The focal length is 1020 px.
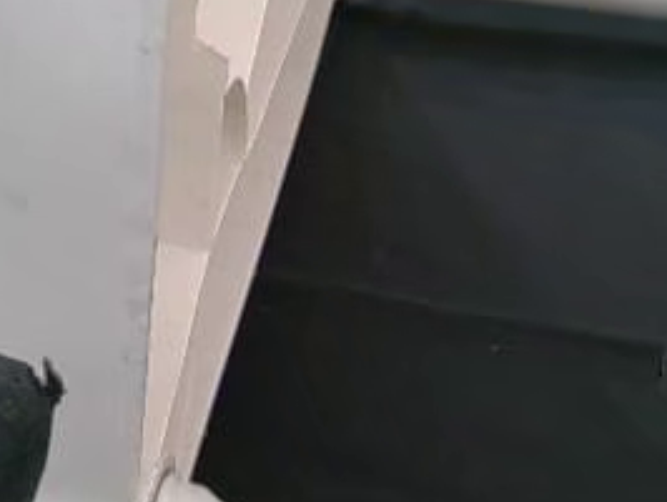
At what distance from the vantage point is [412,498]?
261 millimetres

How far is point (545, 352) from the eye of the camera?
0.326m

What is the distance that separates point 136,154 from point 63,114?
11 millimetres

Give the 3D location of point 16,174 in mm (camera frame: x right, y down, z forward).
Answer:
(-46, -11, 138)

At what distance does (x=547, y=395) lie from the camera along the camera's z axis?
12.03 inches

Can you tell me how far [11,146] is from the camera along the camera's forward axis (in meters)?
0.137

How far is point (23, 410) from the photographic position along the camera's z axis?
9.1 centimetres

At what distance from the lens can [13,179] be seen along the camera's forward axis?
139 millimetres

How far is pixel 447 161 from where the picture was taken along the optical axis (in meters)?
0.439

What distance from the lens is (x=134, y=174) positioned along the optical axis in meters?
0.138

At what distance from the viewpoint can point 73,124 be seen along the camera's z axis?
0.443 feet

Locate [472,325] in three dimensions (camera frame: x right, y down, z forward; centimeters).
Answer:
(4.7, 2.5, 33.7)

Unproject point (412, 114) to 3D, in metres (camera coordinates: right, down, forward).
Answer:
(0.038, -0.066, 0.478)
